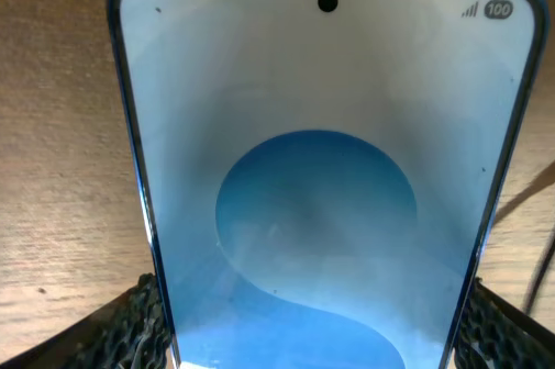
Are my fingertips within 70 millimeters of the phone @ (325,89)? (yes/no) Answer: Yes.
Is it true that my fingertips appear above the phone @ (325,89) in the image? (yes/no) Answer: No.
